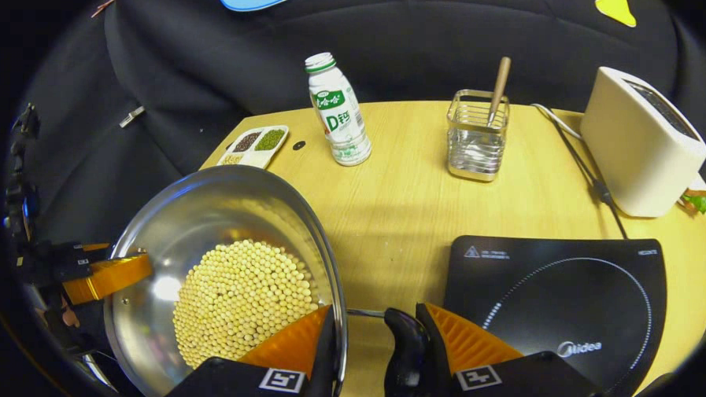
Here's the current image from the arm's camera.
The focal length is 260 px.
[request] I need the actual distance from the black induction cooktop seen at (556,294) to the milk bottle seen at (338,113), not the on-screen one. Reply in plain English.
[reply] Around 14.2 inches.
[request] I need the actual distance from the pot seen at (218,215) to the wooden stick seen at (501,81), not the on-screen one. Reply in plain English.
[reply] Around 16.1 inches.
[request] I need the actual distance from the wooden table seen at (408,215) to the spot at pixel (298,133), not the on-screen one. Reply in plain English.
[reply] Around 13.9 inches.
[request] I need the actual distance from the spot at pixel (581,152) to the spot at pixel (446,92), not the on-screen one. Reply in plain English.
[reply] Around 15.4 inches.
